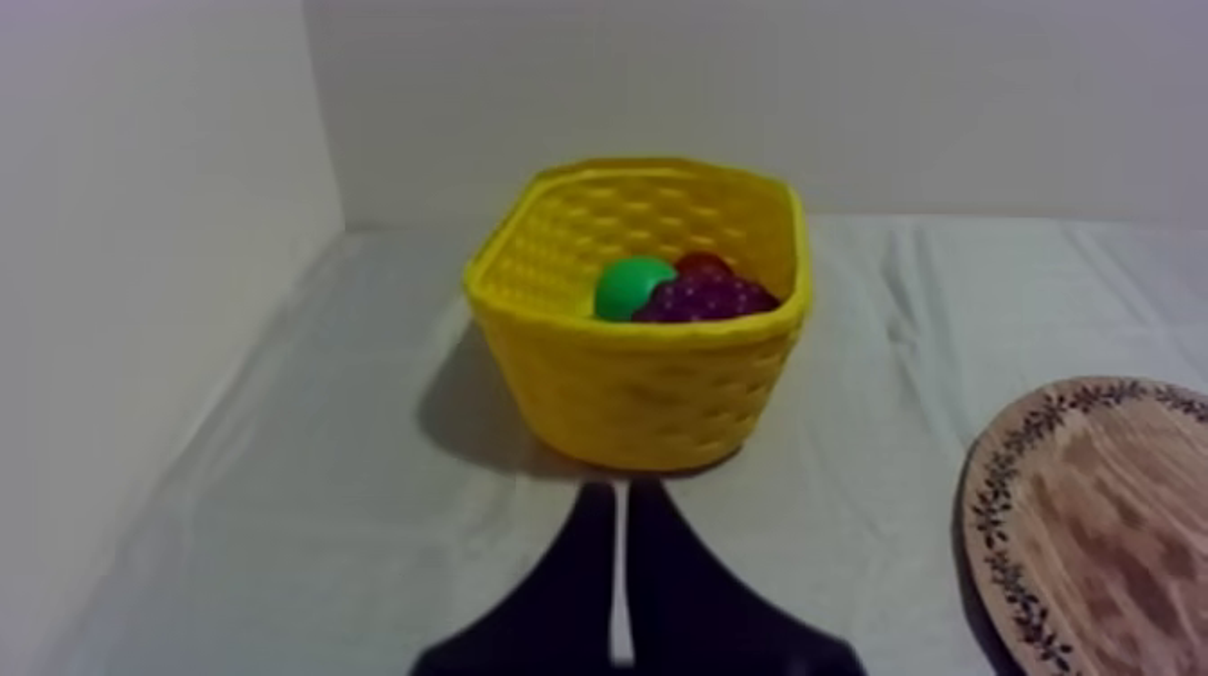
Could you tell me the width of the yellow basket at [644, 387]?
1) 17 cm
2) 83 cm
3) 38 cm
1)
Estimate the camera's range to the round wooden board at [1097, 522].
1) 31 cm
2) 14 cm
1)
